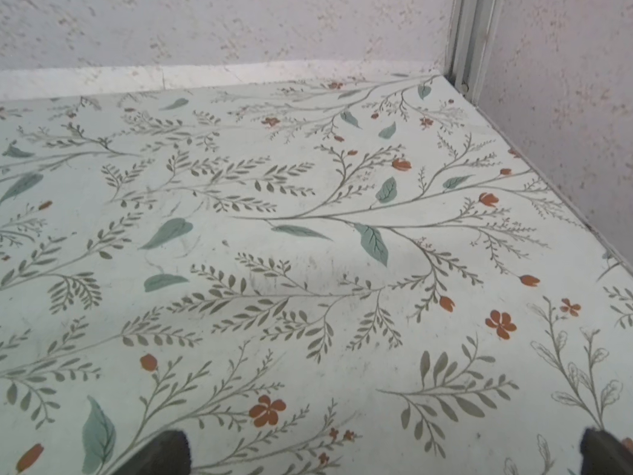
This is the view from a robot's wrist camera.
distance camera to the spot at x=399, y=75 (cm) ... 43.7
less depth (the spot at x=612, y=399 vs the spot at x=554, y=248) ... spot at x=612, y=399
measured distance the spot at x=16, y=128 to the spot at x=409, y=404 (cm) ... 37.0
lens-to-spot at x=16, y=128 distance (cm) ... 37.2
dist the spot at x=399, y=75 to the spot at x=317, y=426 (cm) ... 36.5
camera depth of the spot at x=382, y=355 (cm) ... 20.6
the spot at x=409, y=404 distance to camera (cm) ... 18.8
